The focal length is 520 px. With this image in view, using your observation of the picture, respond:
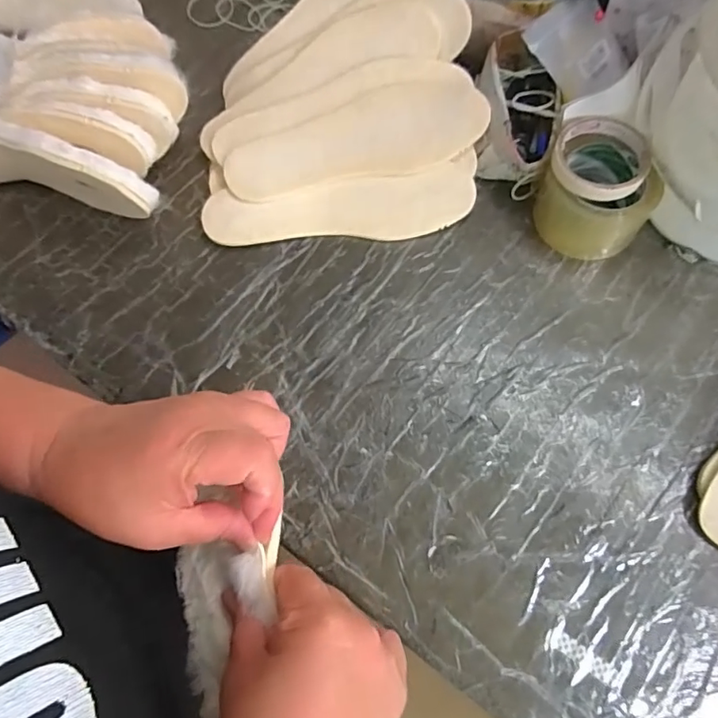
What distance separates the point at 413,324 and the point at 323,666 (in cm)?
33.8

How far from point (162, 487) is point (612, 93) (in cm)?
50.0

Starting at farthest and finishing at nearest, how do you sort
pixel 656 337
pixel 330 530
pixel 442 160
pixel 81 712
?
pixel 442 160 → pixel 656 337 → pixel 330 530 → pixel 81 712

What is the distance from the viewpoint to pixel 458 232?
54.6cm

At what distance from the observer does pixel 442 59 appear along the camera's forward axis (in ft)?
1.856

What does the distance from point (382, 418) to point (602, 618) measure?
240mm

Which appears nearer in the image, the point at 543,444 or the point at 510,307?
the point at 543,444

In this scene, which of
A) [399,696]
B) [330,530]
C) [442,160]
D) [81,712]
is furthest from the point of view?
[442,160]

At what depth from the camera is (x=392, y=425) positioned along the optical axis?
0.473 metres

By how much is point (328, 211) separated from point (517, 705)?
0.471 m

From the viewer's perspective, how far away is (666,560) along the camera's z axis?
0.412 meters

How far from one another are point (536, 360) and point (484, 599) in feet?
0.707

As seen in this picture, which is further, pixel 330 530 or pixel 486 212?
pixel 486 212

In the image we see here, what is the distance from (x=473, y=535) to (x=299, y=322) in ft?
0.832

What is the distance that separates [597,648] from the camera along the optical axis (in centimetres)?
39.4

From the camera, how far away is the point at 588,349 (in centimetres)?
48.8

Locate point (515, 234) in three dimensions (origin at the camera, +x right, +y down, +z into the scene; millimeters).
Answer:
(162, -127, 539)

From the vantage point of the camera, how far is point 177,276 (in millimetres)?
540

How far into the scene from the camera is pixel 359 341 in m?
0.507

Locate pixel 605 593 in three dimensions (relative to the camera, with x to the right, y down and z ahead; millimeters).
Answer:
(198, 188, 407)

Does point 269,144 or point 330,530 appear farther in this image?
point 269,144

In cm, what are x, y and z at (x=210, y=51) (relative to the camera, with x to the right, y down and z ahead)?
(-17.8, -37.0, 65.2)

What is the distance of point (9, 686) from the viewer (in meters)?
0.185
